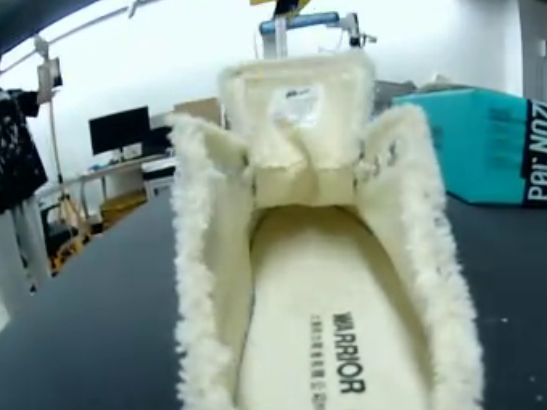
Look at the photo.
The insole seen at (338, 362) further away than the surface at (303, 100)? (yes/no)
no
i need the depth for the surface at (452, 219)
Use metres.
0.313 metres
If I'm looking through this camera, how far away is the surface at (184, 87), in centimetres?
315.1 centimetres
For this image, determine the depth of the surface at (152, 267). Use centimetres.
27.0 centimetres
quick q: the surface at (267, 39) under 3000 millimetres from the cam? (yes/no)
yes
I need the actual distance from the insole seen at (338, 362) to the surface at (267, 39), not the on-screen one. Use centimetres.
190.6 centimetres
